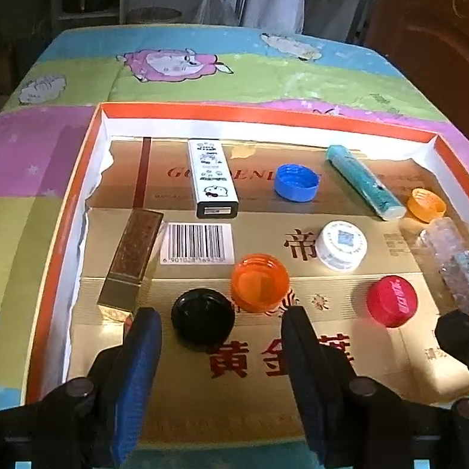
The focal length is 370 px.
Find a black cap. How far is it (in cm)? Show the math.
Location: (203, 318)
Edges: (173, 305), (230, 332)
Apparent size = √((230 − 173)² + (332 − 305)²) = 63 px
Actual size ≈ 3.0 cm
Distance = focal length × actual size / apparent size = 370 × 3.0 / 63 = 17.6 cm
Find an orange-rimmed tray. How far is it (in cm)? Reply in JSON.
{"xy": [61, 247], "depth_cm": 17.4}
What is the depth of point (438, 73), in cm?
73.5
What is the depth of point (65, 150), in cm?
26.5
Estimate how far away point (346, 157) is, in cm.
27.7
